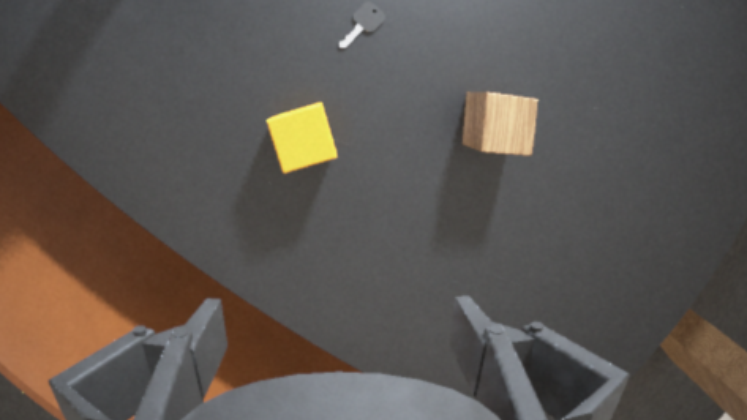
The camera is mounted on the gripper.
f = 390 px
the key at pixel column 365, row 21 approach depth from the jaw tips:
24.5 cm
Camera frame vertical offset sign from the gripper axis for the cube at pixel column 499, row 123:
Up
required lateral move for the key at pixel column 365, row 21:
Right
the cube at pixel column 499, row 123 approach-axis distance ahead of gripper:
20.2 cm
